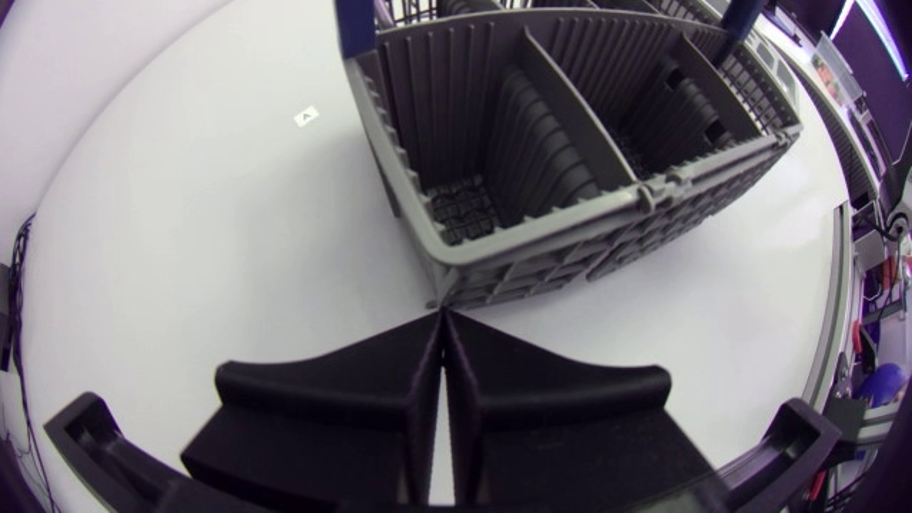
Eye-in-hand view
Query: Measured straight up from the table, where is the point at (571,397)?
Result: approx. 13.2 centimetres
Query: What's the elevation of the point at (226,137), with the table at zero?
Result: approx. 0.0 centimetres
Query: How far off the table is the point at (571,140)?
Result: approx. 8.3 centimetres
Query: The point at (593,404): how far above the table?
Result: approx. 13.1 centimetres
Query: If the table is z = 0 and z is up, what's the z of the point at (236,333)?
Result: approx. 0.0 centimetres
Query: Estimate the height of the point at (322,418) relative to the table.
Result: approx. 13.1 centimetres
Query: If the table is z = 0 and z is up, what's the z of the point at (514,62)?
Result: approx. 7.7 centimetres
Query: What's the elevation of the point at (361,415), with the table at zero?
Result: approx. 13.1 centimetres
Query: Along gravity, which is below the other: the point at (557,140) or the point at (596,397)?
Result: the point at (557,140)
